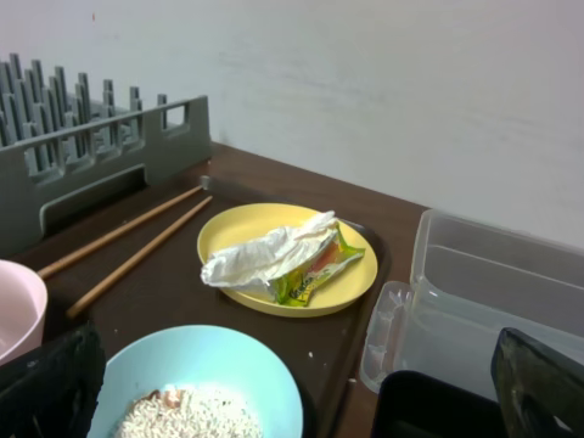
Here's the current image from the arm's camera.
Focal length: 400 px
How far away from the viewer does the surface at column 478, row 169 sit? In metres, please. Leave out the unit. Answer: 0.55
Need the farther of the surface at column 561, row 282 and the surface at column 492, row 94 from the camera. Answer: surface at column 492, row 94
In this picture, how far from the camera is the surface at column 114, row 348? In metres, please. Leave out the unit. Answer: 0.29
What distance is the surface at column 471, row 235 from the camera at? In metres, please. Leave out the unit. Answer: 0.34
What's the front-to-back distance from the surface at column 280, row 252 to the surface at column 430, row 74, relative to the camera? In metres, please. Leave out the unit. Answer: 0.12
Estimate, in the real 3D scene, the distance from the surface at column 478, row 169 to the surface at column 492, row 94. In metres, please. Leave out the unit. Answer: 0.10
